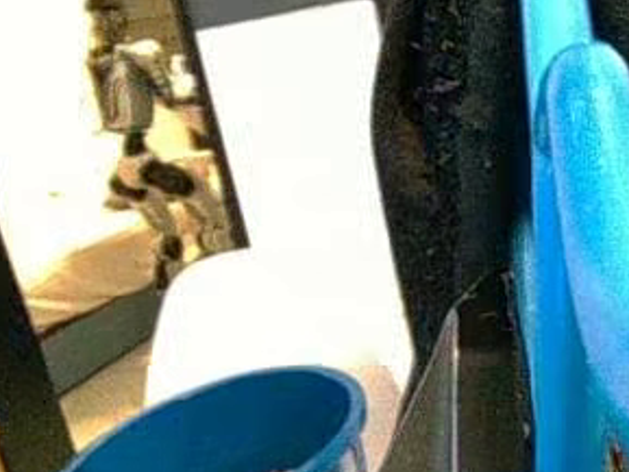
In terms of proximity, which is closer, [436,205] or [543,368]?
[543,368]

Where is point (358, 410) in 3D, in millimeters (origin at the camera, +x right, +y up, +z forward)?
(40, -153, 802)

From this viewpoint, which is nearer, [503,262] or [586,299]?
[586,299]

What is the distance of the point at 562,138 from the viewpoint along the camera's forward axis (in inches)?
2.54

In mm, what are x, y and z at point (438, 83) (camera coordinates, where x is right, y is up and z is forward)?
(16, 19, 109)

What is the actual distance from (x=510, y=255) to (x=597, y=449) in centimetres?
3.7

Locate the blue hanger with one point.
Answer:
[562,216]

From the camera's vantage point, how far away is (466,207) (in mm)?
107

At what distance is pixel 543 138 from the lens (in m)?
0.07

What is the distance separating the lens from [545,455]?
7.1 cm

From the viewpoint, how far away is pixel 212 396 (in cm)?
90.1

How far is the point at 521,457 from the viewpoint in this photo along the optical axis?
0.225 feet

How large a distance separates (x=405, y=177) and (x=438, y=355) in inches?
1.57

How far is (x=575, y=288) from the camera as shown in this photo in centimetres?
5.9

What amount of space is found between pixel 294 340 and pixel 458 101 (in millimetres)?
855

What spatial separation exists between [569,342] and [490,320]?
0.037 ft

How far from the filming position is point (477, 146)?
0.10 metres
